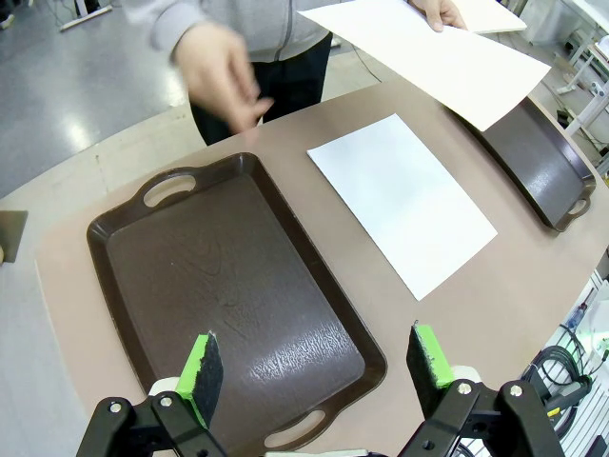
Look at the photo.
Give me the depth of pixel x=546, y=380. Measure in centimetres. ~58 cm.
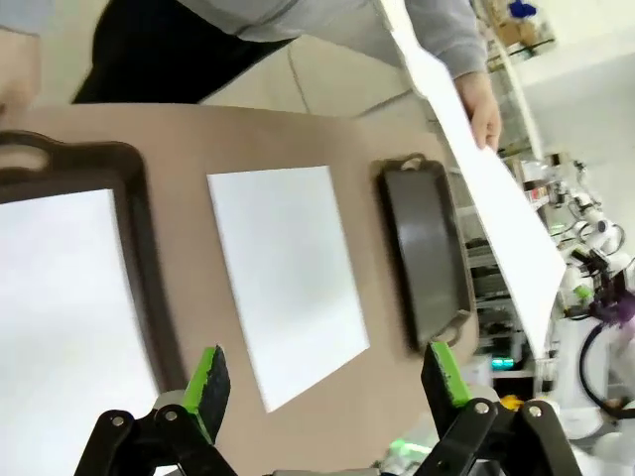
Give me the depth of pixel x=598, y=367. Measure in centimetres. ~172 cm.
